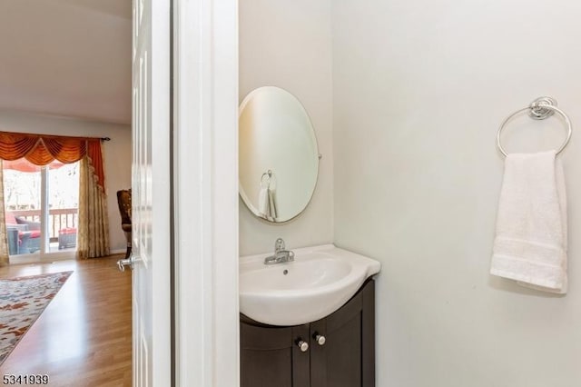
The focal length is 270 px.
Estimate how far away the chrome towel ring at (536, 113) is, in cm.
71.8
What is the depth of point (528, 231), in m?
0.70
